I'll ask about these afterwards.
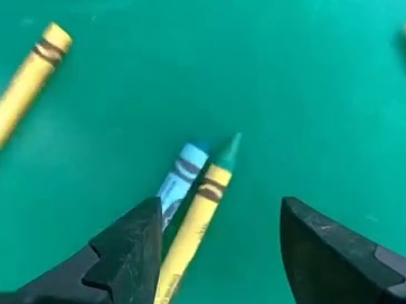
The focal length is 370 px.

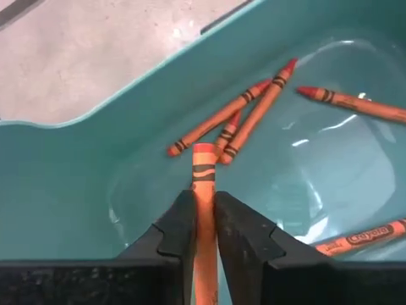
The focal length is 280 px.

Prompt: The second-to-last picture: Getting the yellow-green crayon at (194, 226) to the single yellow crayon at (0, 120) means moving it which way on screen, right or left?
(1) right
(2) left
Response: (2)

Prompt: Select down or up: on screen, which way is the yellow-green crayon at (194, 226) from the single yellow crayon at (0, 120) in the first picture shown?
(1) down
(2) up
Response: (1)

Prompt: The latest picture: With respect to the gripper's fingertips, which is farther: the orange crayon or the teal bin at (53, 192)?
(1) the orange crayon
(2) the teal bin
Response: (1)

